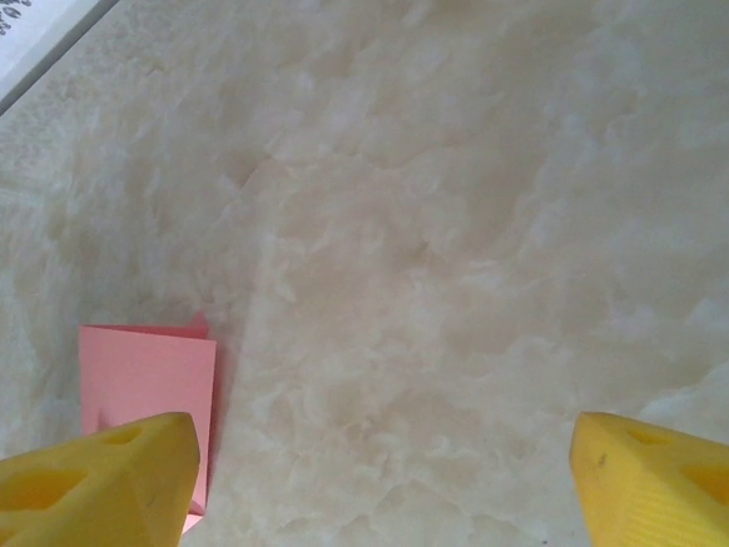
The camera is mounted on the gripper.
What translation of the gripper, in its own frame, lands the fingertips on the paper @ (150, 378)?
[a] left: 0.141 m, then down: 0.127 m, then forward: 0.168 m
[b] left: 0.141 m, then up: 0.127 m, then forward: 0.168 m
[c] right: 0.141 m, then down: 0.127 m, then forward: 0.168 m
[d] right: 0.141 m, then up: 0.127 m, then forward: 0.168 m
[a] left: 0.141 m, then down: 0.127 m, then forward: 0.168 m
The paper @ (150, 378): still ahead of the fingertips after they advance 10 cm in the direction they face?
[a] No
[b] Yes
[b] Yes
